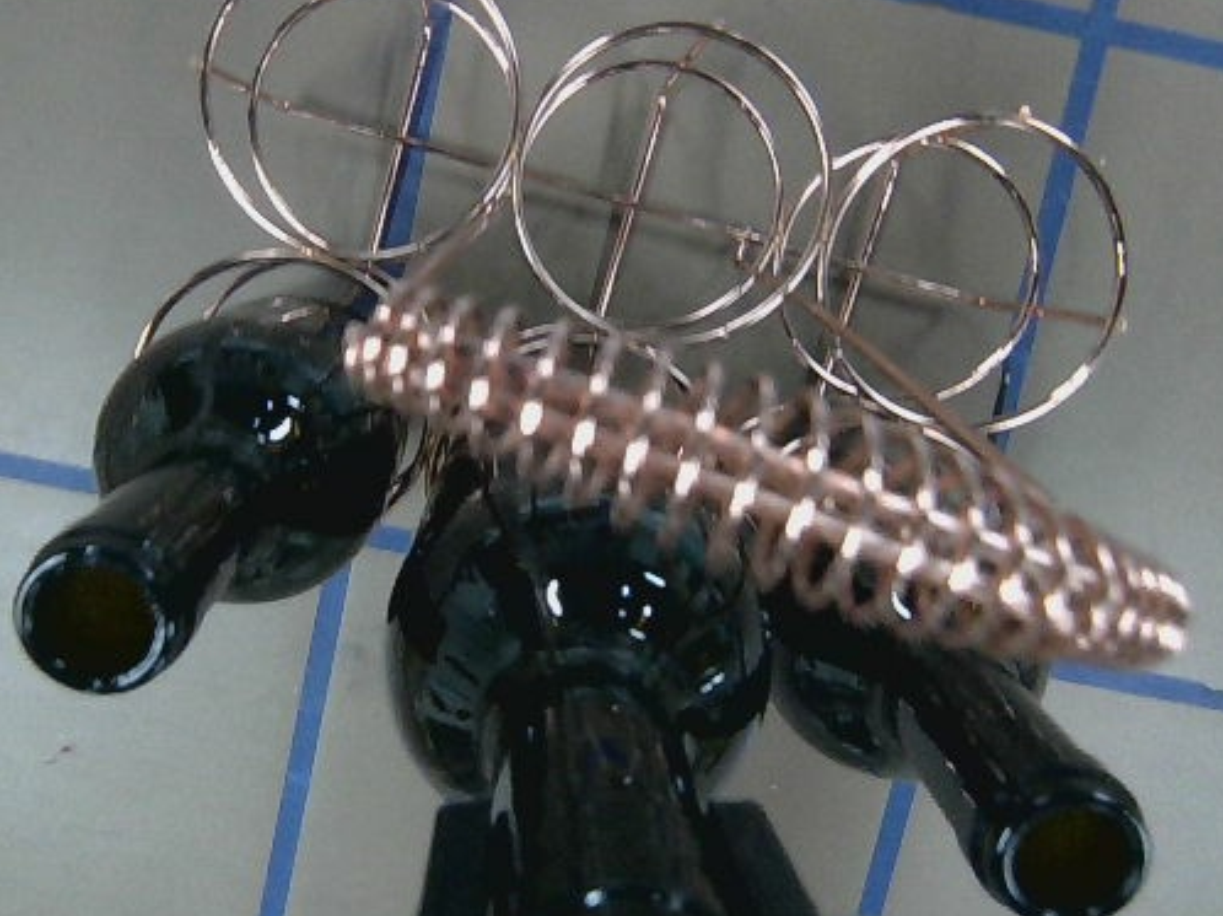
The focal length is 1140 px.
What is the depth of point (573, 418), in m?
0.16
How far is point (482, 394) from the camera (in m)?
0.17
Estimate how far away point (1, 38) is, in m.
0.41
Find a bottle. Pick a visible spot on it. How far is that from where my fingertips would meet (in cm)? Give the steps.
Where the fingertips would meet: at (599, 873), depth ~ 16.0 cm
Bottle: at (244, 460), depth ~ 23.4 cm
Ahead = object depth - fingertip depth = 23.4 - 16.0 = 7.4 cm
Right of the fingertips ~ -6.8 cm
Down from the fingertips ~ -5.7 cm
Distance = sqrt(ahead**2 + right**2 + down**2) = sqrt(7.4**2 + (-6.8)**2 + (-5.7)**2) = 11.6 cm
